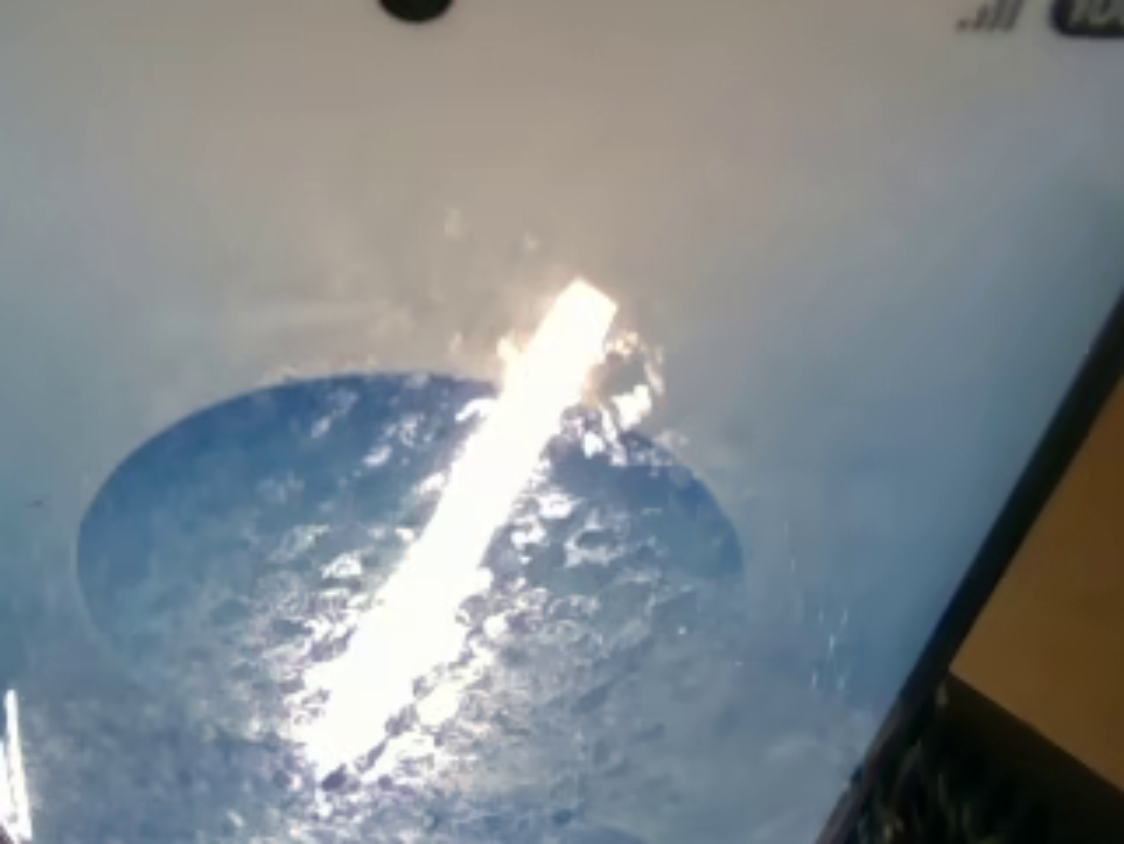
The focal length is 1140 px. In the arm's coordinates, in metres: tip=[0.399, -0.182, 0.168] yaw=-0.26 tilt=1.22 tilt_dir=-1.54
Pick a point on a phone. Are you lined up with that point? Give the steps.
Phone: pixel (435, 236)
Where the gripper would land, going straight down: (414, 714)
Offset right in the image: about 0.024 m
Offset up in the image: about 0.032 m
Image right, in the arm's axes = (cos(yaw), sin(yaw)) = (cos(-0.26), sin(-0.26)) = (0.966, -0.257)
Image up, in the arm's axes = (-sin(yaw), cos(yaw)) = (0.257, 0.966)
Move = offset right * image right + offset up * image up = 0.024 * (0.966, -0.257) + 0.032 * (0.257, 0.966) = (0.031, 0.025) m
Target = tip + move = (0.399, -0.182) + (0.031, 0.025) = (0.430, -0.157) m
Distance to move = sqrt(0.031^2 + 0.025^2) = 0.040 m
Lined up (within 0.02 m)? 0.040 >= 0.02, so no
